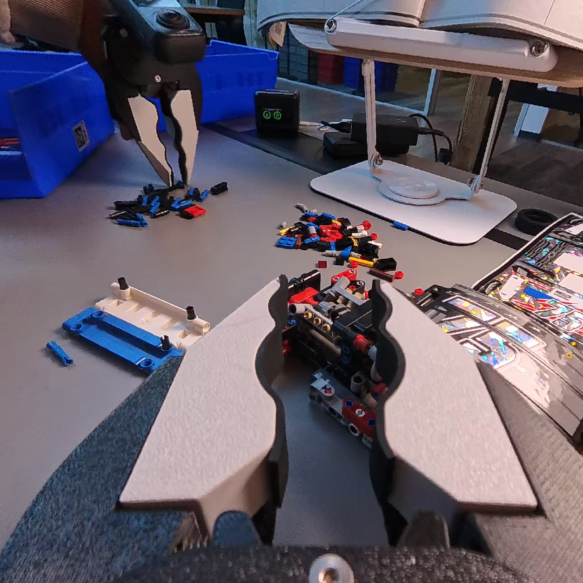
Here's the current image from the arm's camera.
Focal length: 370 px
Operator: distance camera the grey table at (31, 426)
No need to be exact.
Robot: 8 inches
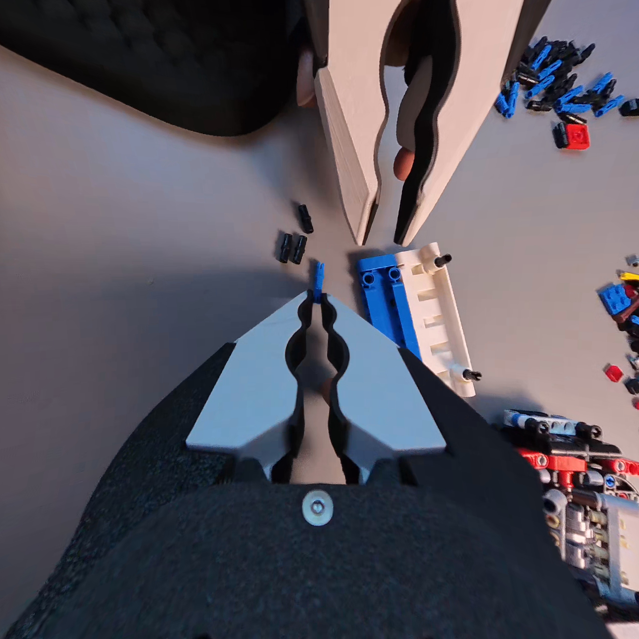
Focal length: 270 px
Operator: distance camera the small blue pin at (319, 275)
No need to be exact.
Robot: 6 inches
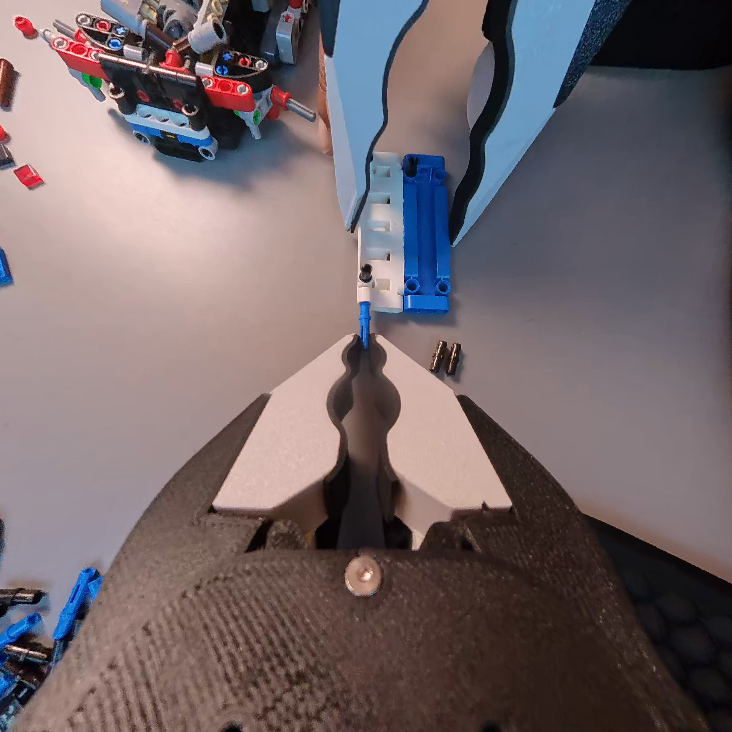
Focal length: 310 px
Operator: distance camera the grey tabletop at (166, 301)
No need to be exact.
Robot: 6 inches
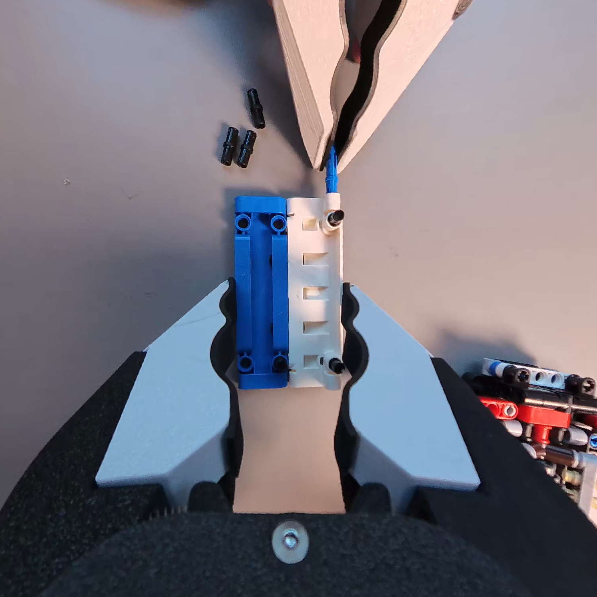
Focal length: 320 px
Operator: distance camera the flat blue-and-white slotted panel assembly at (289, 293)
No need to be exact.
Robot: 6 inches
